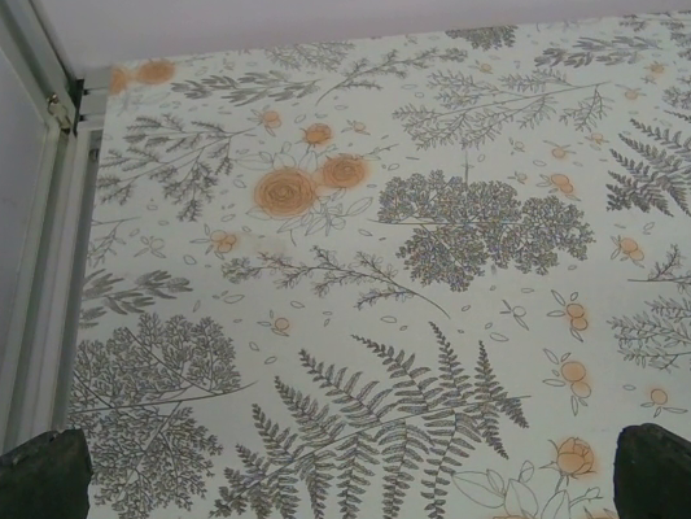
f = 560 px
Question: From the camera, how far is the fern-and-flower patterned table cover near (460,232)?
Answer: ~34.0 cm.

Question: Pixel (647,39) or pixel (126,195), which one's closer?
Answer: Pixel (126,195).

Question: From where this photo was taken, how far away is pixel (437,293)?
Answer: ~31.7 cm.

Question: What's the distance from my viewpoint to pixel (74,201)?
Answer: ~37.4 cm.

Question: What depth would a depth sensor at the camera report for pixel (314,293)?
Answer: ~31.6 cm.

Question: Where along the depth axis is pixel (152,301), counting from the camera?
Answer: ~31.3 cm.

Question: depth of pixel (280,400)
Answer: ~28.2 cm.

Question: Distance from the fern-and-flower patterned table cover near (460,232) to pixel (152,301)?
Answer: ~18.4 cm.

